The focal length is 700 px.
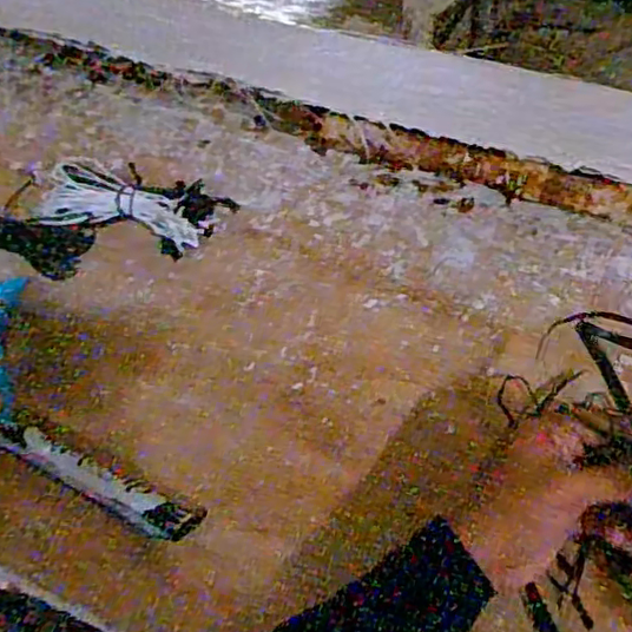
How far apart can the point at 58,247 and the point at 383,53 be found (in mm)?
341

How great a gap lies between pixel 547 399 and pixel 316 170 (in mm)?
321

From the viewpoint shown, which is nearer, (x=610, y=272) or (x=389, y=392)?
(x=389, y=392)

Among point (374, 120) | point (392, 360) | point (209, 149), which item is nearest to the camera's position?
point (392, 360)

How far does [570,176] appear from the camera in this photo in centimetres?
58.4

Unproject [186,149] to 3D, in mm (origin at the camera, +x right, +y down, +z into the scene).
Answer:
(-127, -165, 699)

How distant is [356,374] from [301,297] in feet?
0.29

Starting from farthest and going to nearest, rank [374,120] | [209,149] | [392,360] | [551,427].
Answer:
[209,149], [374,120], [392,360], [551,427]

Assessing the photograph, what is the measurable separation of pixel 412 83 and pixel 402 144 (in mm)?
56

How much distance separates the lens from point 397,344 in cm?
53.2

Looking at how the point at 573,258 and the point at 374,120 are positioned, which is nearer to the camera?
the point at 573,258

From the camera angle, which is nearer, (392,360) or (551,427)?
(551,427)

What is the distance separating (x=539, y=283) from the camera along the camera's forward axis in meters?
0.56

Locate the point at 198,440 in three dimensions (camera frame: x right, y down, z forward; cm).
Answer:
(-7.9, 8.4, 48.1)

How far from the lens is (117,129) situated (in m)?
0.72

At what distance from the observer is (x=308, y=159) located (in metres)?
0.68

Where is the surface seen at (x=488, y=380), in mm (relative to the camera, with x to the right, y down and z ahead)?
(125, 47, 497)

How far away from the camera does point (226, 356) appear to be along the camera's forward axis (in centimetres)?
53.0

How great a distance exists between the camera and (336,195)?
644mm

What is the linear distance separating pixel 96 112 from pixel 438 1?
3.476ft

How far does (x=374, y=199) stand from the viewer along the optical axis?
63.8 cm

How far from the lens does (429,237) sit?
0.60 metres

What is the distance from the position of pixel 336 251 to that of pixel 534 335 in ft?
0.60
